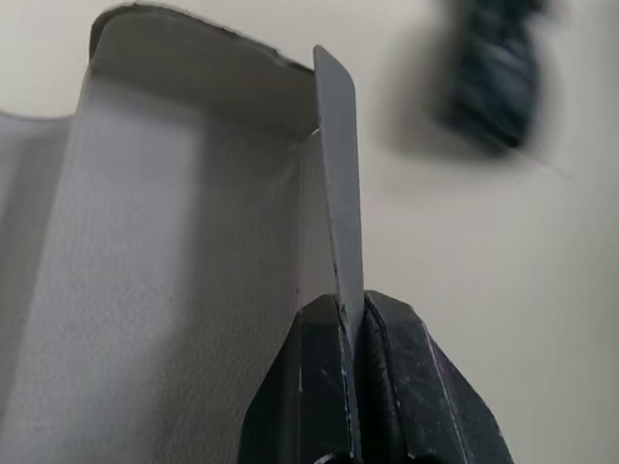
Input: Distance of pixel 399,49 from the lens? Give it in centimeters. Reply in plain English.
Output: Pixel 399,49 appears at a camera distance of 19 cm.
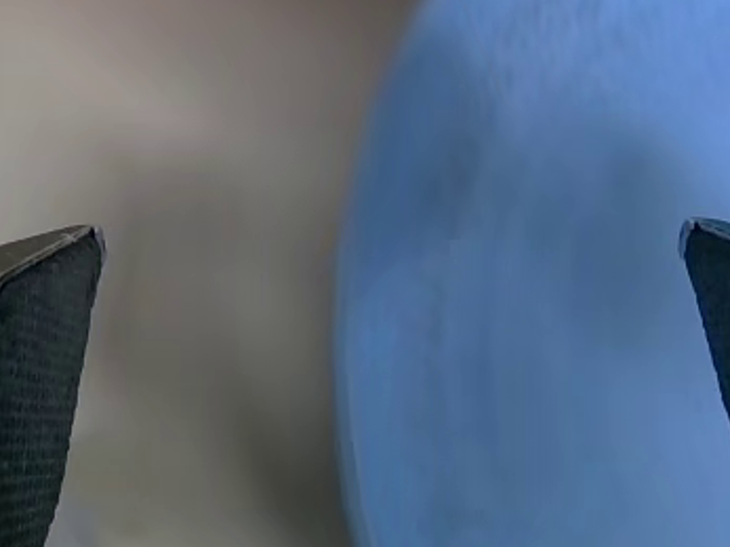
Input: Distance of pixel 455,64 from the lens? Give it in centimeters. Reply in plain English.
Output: Pixel 455,64 appears at a camera distance of 14 cm.
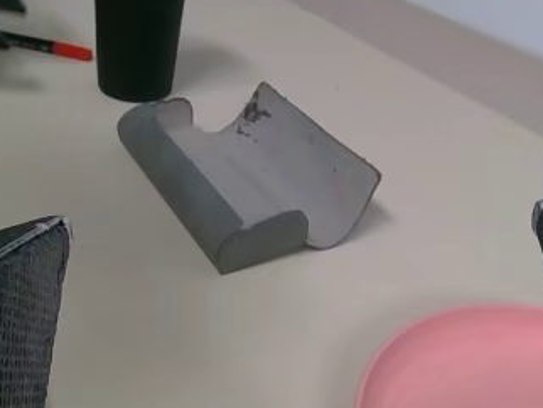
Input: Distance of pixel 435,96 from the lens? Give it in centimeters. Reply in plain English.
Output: Pixel 435,96 appears at a camera distance of 63 cm.
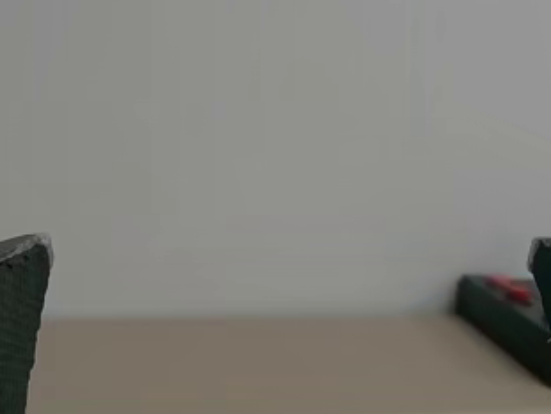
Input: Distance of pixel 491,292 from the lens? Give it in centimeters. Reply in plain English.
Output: Pixel 491,292 appears at a camera distance of 63 cm.
